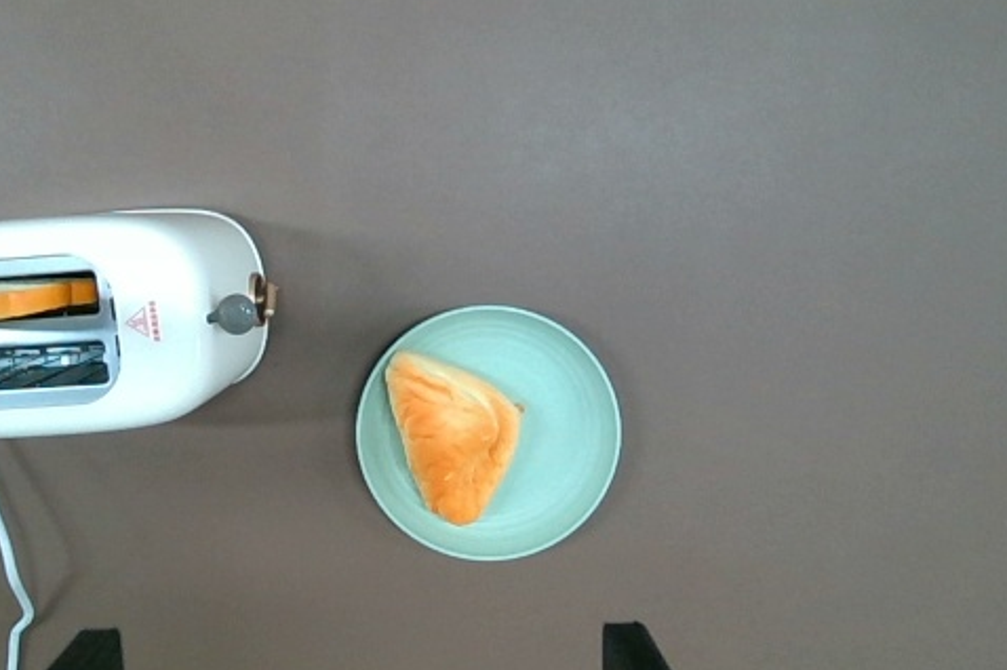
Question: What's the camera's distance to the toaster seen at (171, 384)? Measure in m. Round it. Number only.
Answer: 0.48

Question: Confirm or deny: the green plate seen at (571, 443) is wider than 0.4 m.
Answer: No.

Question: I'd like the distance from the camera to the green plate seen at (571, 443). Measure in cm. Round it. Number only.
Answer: 63

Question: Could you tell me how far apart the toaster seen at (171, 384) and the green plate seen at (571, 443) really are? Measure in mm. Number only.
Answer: 309

